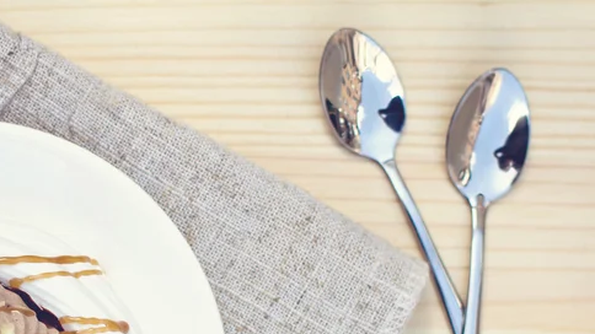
Q1. From the metal spoon seen at (481, 187), how far is the spoon bowl seen at (488, 136)? No need to be exact. Don't use digits.
A1. Two centimetres

Q2. What's the depth of the metal spoon seen at (481, 187) in this frame? No need to be exact. Don't use digits.
A2. Forty-nine centimetres

Q3. What's the length of the vector from pixel (33, 152) to pixel (579, 213)? No need to be exact. Don't use digits.
A3. Twenty centimetres

Q4. How far does the spoon bowl seen at (488, 136) lie from the point of view of this shot? No need to be exact. Don't use digits.
A4. Forty-nine centimetres

Q5. Is the gap between the camera and pixel (541, 107) smaller than 20 centimetres?
A5. No

Q6. How far off is pixel (33, 152) from whoever took this picture? No need to be exact. Don't use digits.
A6. Forty-five centimetres

